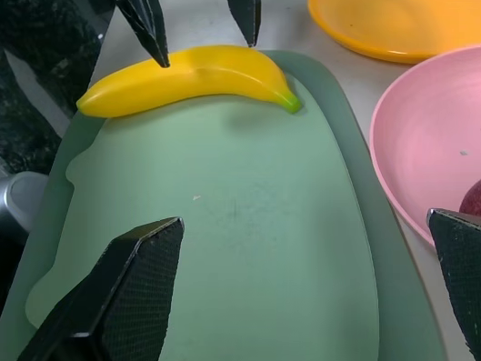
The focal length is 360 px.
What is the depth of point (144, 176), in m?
0.239
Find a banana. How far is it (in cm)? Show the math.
Position in the image: (206, 70)
Endpoints: (95, 83), (285, 78)
Span in pixels = √((285 − 95)² + (83 − 78)²) = 190 px
Actual span ≈ 13.9 cm
Distance from the camera = focal length × actual span ÷ span in pixels = 360 × 13.9 ÷ 190 = 26.3 cm
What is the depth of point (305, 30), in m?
0.335
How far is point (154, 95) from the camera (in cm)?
26.7
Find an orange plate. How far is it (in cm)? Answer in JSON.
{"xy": [400, 25], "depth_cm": 32.1}
